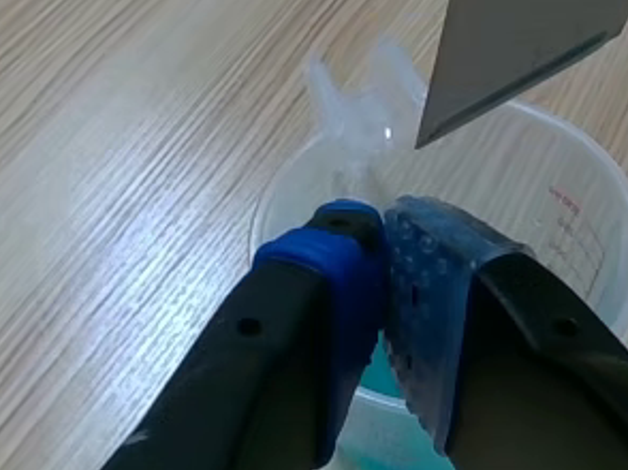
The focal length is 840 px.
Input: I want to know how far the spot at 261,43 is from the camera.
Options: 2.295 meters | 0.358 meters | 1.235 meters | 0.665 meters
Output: 0.358 meters
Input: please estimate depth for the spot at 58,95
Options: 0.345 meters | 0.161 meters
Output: 0.345 meters
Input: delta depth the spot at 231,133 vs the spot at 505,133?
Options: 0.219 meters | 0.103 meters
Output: 0.103 meters
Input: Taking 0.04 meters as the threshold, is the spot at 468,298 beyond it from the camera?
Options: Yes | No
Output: Yes
